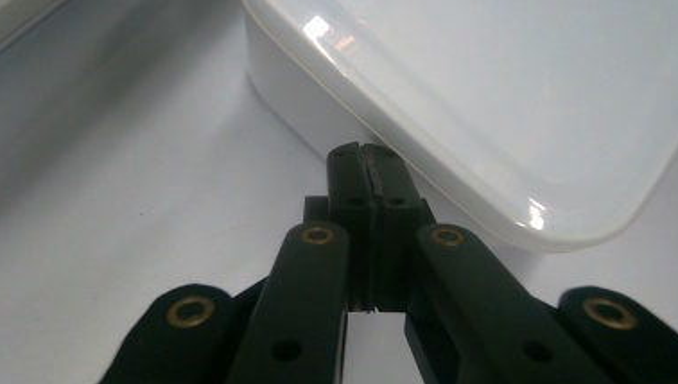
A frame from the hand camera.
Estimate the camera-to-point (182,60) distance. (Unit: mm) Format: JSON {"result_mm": 147}
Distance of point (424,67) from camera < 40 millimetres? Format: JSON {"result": false}
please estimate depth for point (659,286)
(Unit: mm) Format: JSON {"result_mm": 172}
